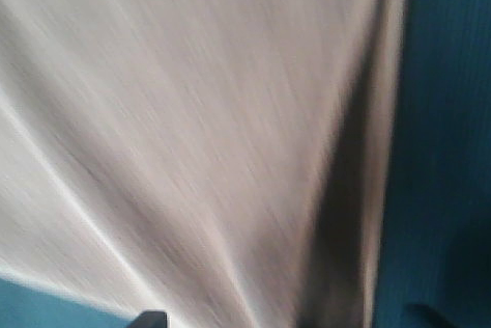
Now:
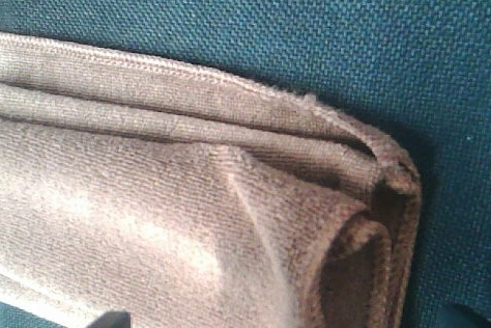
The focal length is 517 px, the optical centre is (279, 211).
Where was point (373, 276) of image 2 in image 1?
moved
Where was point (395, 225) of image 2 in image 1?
moved
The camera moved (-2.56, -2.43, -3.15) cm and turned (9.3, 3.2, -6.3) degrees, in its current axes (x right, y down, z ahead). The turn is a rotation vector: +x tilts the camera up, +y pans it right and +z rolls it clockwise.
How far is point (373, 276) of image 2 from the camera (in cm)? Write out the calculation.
Match in image 1: it moved, so can't triangulate
Depth ≈ 13.6 cm
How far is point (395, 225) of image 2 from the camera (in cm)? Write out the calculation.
Match in image 1: it moved, so can't triangulate
Depth ≈ 14.1 cm
